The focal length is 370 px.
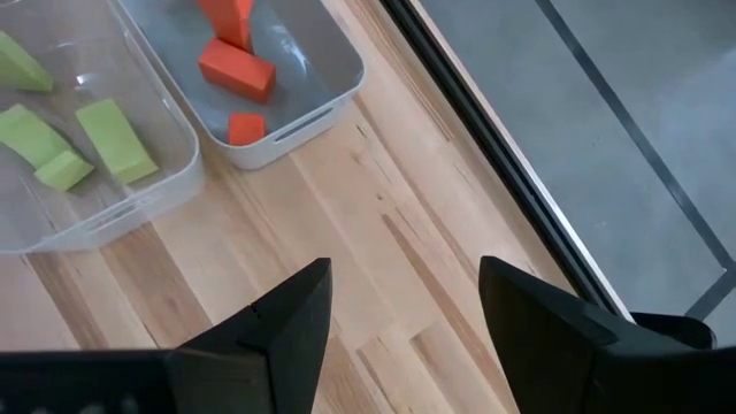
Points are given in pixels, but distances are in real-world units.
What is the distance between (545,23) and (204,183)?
6.040 ft

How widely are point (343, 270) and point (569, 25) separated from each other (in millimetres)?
1902

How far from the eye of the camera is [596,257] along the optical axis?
1515 millimetres

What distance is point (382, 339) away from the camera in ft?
1.15

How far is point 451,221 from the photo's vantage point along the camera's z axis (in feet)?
1.29

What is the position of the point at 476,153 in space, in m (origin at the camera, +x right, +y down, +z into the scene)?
(0.112, -0.061, 0.417)

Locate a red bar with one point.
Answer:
(236, 69)

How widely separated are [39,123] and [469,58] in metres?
1.52

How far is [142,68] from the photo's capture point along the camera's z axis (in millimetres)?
350

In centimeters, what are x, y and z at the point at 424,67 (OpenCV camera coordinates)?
(5.6, -16.0, 42.5)

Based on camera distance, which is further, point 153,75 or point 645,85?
point 645,85

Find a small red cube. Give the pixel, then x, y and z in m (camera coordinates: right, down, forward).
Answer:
(245, 128), at (-0.118, -0.072, 0.337)

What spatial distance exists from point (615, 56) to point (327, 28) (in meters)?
1.95

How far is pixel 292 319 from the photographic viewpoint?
0.07m

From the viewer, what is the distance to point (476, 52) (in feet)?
5.12

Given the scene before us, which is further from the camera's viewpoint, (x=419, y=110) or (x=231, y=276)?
(x=419, y=110)

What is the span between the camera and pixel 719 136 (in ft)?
6.07

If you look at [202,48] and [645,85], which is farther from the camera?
[645,85]

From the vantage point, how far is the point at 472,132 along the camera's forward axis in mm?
416
